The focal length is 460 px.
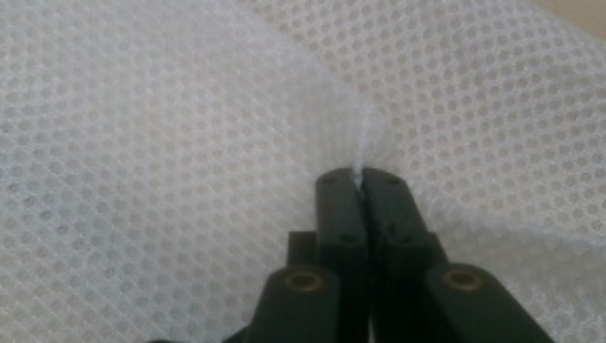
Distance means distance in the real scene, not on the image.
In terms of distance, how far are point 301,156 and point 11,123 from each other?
73 millimetres

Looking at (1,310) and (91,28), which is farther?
(91,28)

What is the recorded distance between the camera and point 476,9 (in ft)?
0.39

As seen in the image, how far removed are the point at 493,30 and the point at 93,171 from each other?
0.10 meters

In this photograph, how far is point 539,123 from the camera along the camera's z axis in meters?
0.11

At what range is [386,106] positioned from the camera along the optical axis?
0.12 meters

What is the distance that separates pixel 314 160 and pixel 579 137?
0.07 metres

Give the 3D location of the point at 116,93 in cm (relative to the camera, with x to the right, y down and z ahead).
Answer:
(-4.7, -2.0, 11.8)

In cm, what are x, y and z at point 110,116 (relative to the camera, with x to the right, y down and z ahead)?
(-4.8, -1.4, 11.5)

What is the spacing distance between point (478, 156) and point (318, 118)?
0.04 metres

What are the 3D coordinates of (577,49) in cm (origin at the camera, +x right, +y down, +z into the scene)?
(6.8, -3.0, 11.2)

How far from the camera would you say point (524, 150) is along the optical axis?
0.11 meters

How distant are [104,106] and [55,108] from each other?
0.040 feet

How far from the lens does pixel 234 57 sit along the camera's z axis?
118mm

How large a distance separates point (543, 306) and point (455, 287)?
44 mm

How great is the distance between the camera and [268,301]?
6.5cm

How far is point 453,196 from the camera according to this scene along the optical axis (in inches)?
4.32

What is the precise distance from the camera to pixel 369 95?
0.12 meters

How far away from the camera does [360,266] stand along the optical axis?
7.7 cm
